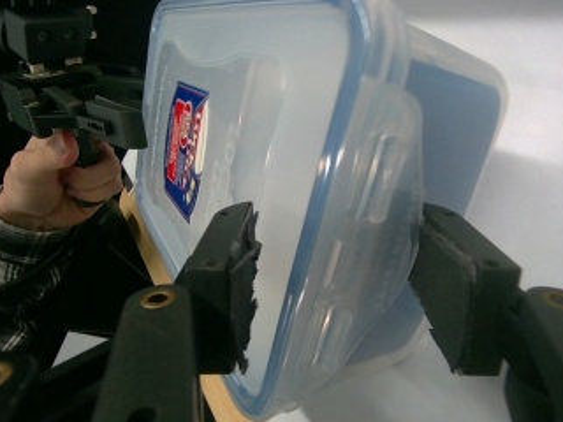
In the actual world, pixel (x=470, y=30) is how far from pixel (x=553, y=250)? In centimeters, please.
The distance is about 11.6 cm.
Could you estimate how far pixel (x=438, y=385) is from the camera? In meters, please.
I'd estimate 0.138 m.
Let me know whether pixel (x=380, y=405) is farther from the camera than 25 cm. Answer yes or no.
No
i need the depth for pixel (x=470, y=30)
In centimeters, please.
It's roughly 18.1 cm from the lens.
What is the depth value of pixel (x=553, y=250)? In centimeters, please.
Around 12.5 cm.
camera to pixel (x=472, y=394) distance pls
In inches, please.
5.1 in, roughly.
